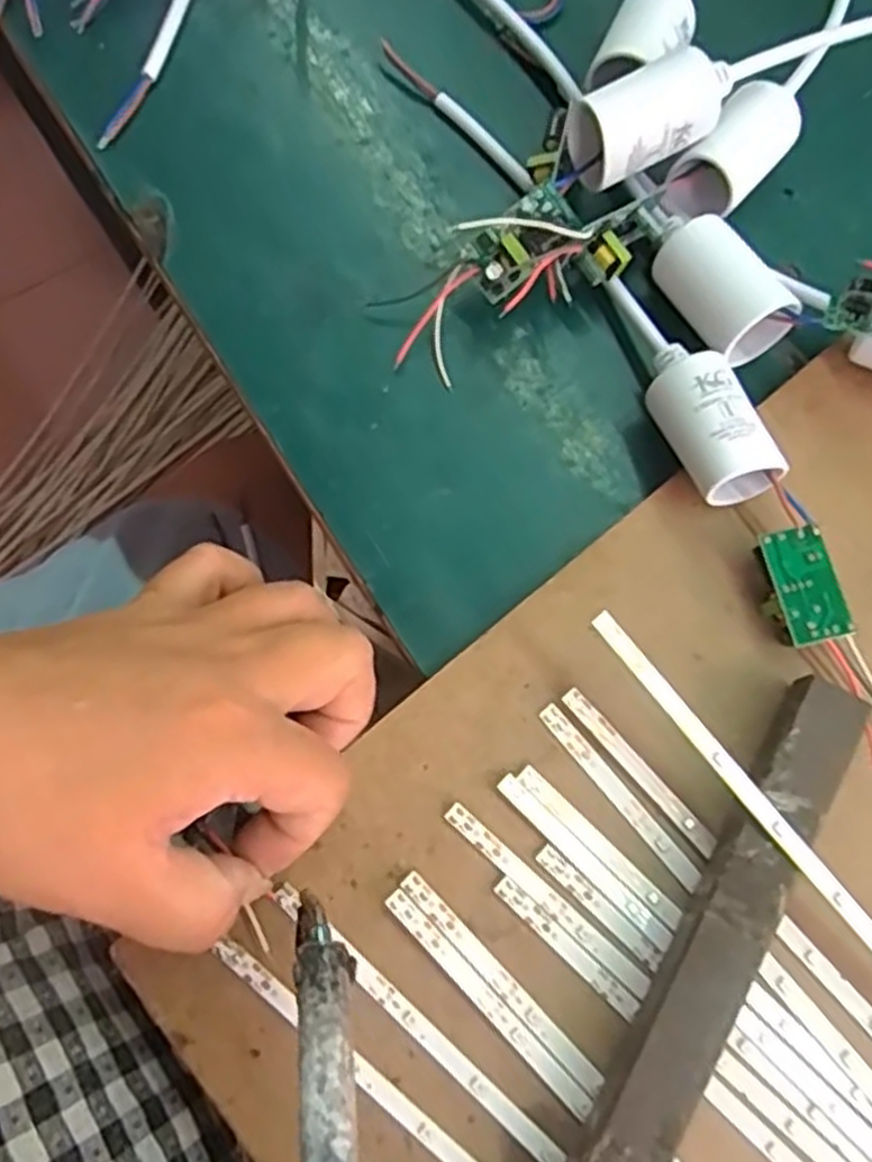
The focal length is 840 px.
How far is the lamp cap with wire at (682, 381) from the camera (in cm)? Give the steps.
Edge pixels: (383, 42), (786, 508)
Physical span: about 20.6 cm
Span in the image = sqrt((786 - 383)^2 + (508 - 42)^2) = 616 px
Depth = focal length * physical span / span in the image = 840 * 20.6 / 616 = 28.1 cm
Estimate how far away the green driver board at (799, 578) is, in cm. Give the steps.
Edge pixels: (787, 528), (820, 644)
Physical span: about 3.8 cm
Span in the image = sqrt((820 - 787)^2 + (644 - 528)^2) = 121 px
Depth = focal length * physical span / span in the image = 840 * 3.8 / 121 = 26.4 cm
